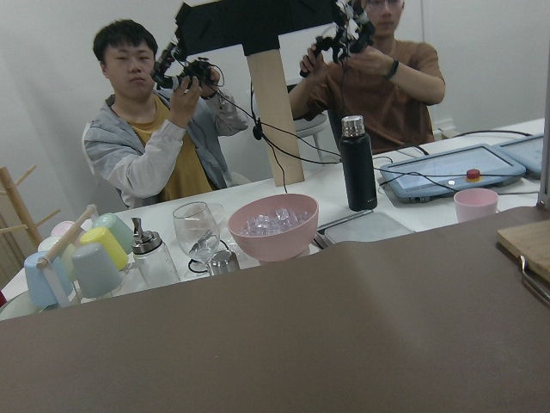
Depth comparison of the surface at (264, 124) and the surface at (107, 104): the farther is the surface at (107, 104).
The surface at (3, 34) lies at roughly 211.4 cm from the camera.
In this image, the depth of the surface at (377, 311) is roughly 49.8 cm.
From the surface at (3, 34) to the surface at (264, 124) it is 185.1 cm.
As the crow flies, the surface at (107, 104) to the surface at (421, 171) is 105.1 cm.
